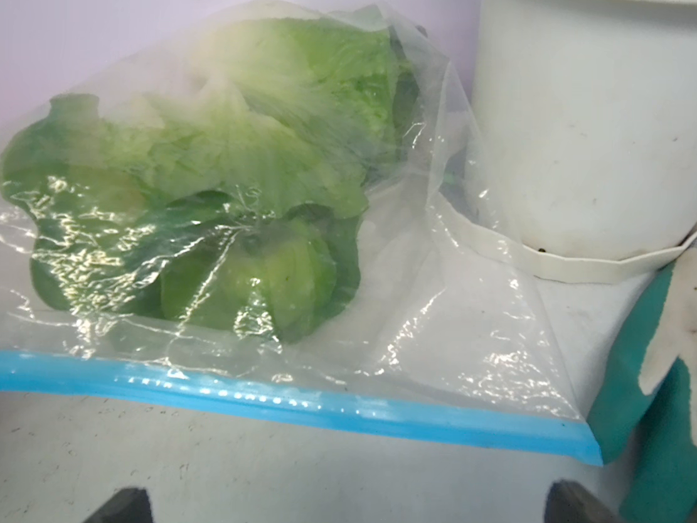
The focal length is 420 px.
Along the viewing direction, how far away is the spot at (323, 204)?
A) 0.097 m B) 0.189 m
B
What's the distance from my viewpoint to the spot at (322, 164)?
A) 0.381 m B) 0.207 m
B
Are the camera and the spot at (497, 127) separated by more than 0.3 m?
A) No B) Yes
A
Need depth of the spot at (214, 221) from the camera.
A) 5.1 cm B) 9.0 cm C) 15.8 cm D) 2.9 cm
C
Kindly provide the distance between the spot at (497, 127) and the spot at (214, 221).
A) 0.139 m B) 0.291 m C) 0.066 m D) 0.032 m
A
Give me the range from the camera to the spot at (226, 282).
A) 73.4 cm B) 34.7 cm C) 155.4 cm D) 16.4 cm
D
